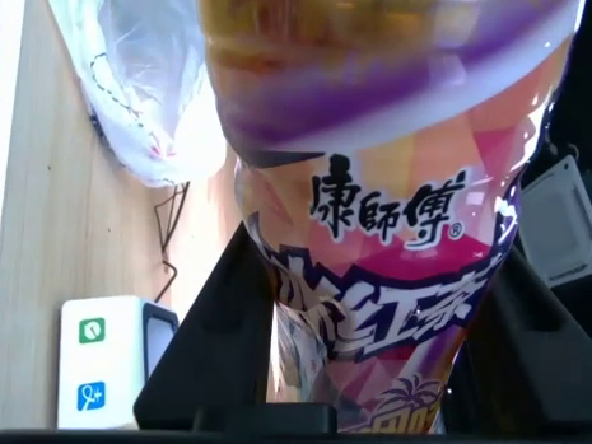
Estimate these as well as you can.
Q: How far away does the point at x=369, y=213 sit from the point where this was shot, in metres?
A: Estimated at 0.067 metres.
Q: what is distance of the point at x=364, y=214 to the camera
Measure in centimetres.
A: Its depth is about 6.7 centimetres.
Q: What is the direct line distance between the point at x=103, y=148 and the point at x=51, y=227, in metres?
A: Best guess: 0.175 metres.
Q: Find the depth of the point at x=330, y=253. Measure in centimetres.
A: 7.2 centimetres, roughly.
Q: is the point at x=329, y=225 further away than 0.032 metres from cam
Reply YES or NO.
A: YES
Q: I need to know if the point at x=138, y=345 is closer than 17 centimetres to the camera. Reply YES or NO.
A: NO
